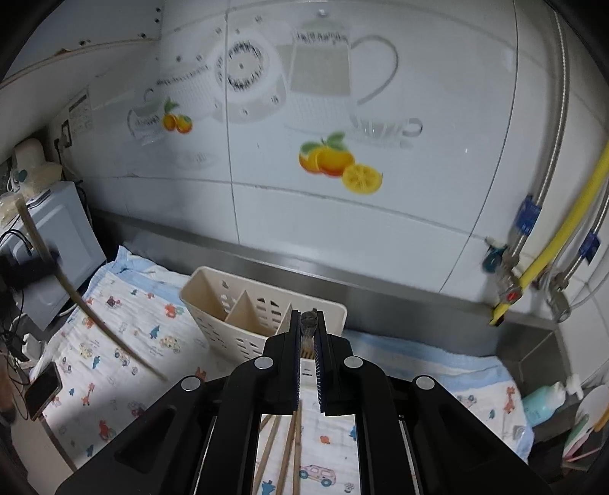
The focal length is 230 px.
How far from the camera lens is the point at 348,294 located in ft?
1.112

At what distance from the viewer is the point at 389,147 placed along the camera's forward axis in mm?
219

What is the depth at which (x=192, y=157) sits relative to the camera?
0.299 meters

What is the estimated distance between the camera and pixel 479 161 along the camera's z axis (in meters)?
0.187

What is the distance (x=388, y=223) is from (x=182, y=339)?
376mm

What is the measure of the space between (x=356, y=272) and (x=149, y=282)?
0.441 meters

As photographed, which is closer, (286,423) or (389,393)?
(389,393)

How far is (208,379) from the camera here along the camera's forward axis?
1.013ft

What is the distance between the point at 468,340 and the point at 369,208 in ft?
0.976

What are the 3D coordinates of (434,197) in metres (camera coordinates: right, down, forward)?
(0.151, -0.071, 0.235)

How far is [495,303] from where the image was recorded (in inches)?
11.25

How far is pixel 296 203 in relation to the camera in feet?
0.989

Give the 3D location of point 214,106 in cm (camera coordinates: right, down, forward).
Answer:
(-11.6, -19.7, 24.0)

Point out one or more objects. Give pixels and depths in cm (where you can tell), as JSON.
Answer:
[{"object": "patterned cloth", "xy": [141, 322], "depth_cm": 36.6}, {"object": "thin chopstick", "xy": [289, 447], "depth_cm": 23.9}, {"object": "phone", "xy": [42, 388]}, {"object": "yellow hose", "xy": [563, 227]}, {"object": "bottle", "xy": [544, 403]}, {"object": "grey appliance", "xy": [56, 243]}]

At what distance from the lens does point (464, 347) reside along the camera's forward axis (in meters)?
0.335

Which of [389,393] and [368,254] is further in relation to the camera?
[368,254]

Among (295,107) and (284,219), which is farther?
(284,219)

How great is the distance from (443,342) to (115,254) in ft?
2.696
